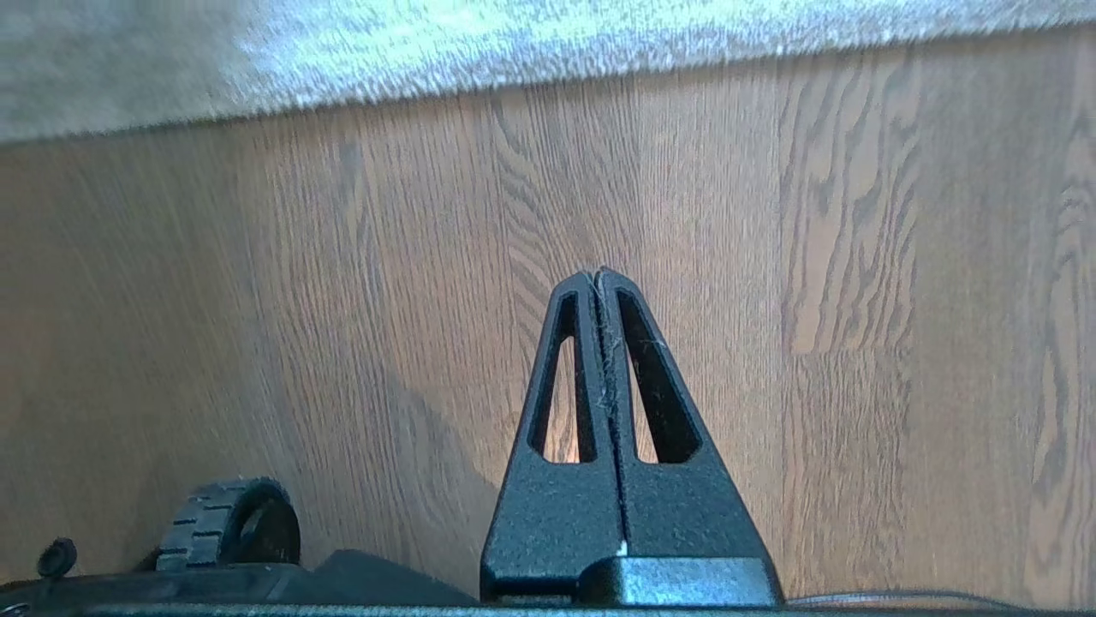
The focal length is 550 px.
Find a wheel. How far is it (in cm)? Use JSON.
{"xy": [234, 525], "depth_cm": 46.8}
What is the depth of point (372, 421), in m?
0.55
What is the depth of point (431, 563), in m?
0.58
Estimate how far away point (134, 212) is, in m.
0.51
